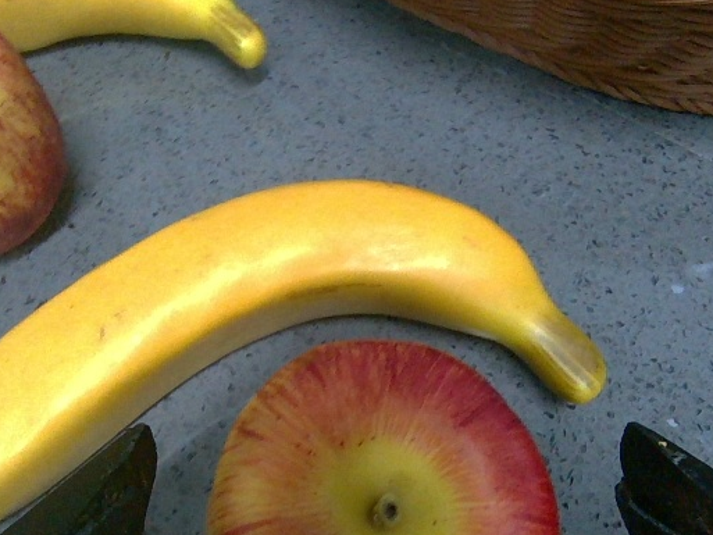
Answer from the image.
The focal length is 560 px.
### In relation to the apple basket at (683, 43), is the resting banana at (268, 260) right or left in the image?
left

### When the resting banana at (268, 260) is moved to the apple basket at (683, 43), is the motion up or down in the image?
up

